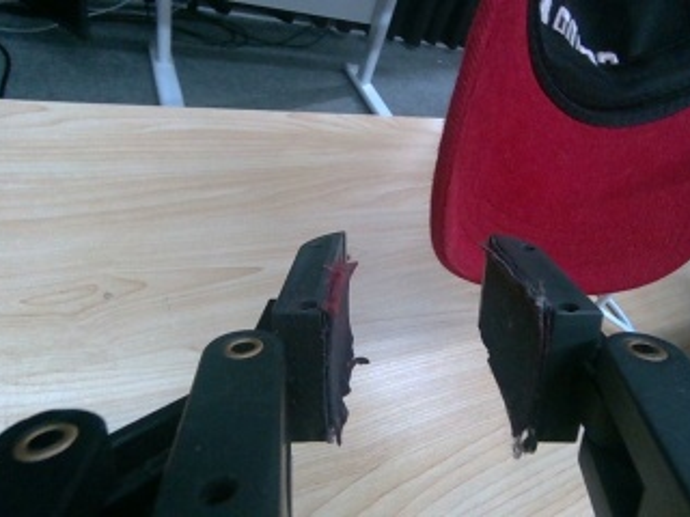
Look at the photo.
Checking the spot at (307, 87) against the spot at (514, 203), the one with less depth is the spot at (514, 203).
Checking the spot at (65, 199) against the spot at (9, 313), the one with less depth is the spot at (9, 313).
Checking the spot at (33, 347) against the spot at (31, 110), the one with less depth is the spot at (33, 347).
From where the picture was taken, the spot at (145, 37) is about 170.5 centimetres away.
